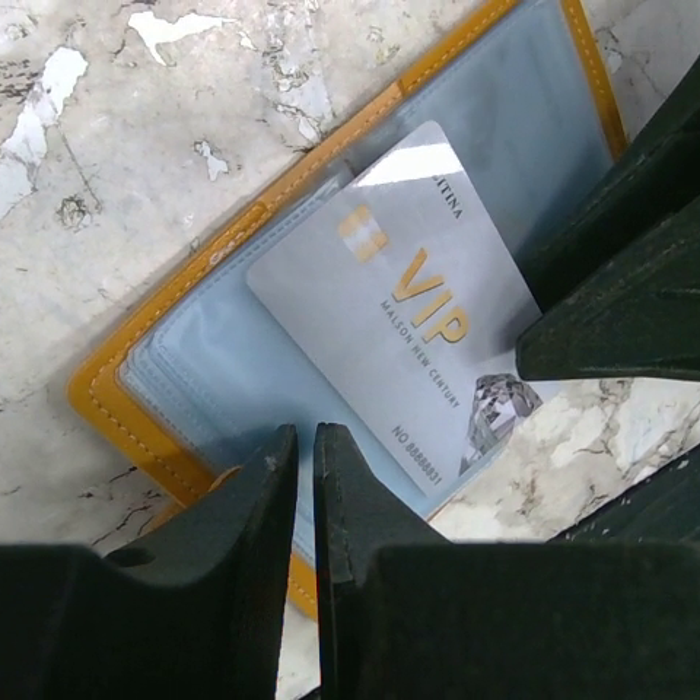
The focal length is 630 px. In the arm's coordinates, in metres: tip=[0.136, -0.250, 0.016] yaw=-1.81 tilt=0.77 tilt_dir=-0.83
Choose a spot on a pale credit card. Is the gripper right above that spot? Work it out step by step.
Pale credit card: at (388, 285)
Spot straight below the gripper: (288, 423)
Offset right in the picture ≈ 0.019 m
Offset up in the picture ≈ 0.036 m
Picture right, in the arm's axes = (cos(yaw), sin(yaw)) = (cos(-1.81), sin(-1.81)) = (-0.237, -0.972)
Picture up, in the arm's axes = (-sin(yaw), cos(yaw)) = (0.972, -0.237)
Move = offset right × picture right + offset up × picture up = 0.019 × (-0.237, -0.972) + 0.036 × (0.972, -0.237) = (0.030, -0.027) m
Target = tip + move = (0.136, -0.250) + (0.030, -0.027) = (0.166, -0.277) m
Length of the move = √(0.030² + (-0.027)²) = 0.040 m
Lined up (within 0.02 m)? 0.040 ≥ 0.02, so no
